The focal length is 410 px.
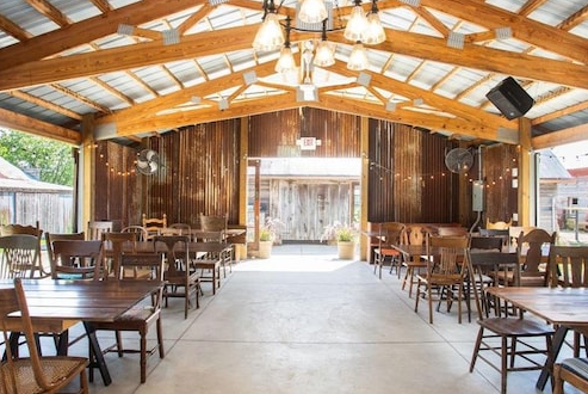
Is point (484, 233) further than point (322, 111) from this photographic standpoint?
No

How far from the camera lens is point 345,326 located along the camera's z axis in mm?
4515

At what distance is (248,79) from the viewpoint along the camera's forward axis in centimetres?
723

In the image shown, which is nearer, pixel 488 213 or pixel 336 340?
pixel 336 340

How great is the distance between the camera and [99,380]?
10.5 ft

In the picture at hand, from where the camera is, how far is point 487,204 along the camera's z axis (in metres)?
8.86

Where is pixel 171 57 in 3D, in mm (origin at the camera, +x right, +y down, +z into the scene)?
(-1484, -1679, 4986)

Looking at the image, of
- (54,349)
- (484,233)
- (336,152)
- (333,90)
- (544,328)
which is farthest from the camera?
(336,152)

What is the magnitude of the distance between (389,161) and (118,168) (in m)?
6.30

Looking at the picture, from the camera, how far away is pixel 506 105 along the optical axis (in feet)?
18.5

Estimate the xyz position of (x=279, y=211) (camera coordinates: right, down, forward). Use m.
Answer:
(-0.46, 0.49, 13.21)

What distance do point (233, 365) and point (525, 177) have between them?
645 centimetres

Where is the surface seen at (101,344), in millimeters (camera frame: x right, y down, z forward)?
(-1871, 1438, 3995)

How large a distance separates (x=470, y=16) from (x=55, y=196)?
36.6ft

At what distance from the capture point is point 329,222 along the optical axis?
43.3ft

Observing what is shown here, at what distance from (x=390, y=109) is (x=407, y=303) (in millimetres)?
4208

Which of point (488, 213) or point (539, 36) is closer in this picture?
point (539, 36)

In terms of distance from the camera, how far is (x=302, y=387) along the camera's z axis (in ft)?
9.96

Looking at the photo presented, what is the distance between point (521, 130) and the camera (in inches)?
295

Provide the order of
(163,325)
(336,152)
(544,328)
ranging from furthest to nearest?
(336,152), (163,325), (544,328)

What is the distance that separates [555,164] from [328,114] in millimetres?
6041

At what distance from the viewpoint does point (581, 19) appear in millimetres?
4158

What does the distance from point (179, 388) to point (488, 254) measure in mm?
2914
